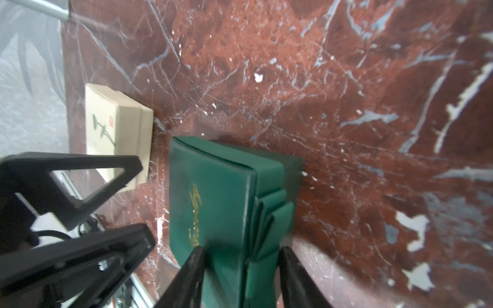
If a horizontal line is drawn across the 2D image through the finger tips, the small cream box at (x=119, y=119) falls above it.
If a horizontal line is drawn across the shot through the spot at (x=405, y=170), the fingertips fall below it.
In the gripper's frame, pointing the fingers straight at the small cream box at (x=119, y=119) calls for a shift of 0.114 m to the left and 0.044 m up.
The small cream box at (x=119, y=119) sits 0.154 m from the gripper's fingertips.
